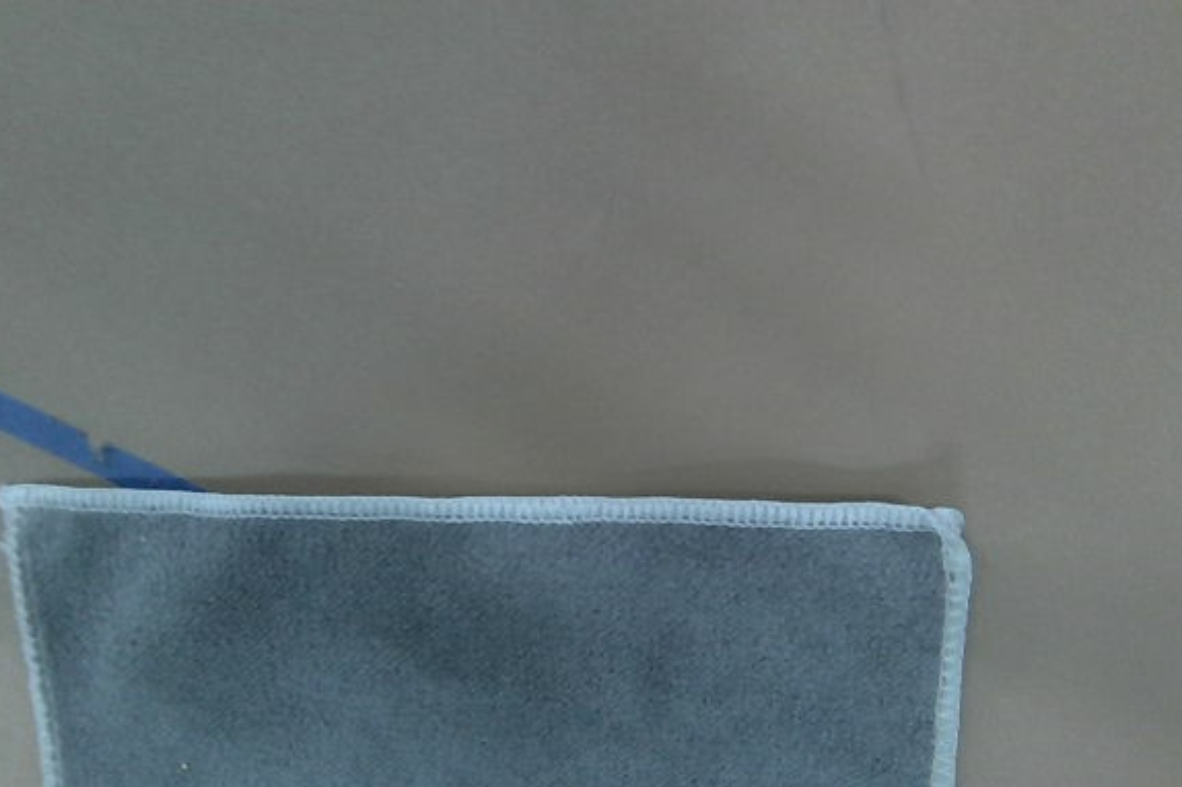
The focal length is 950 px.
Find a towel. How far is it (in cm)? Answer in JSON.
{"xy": [618, 711], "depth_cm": 24.3}
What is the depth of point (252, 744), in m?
0.256
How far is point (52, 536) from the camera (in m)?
0.240
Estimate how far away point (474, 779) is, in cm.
25.4
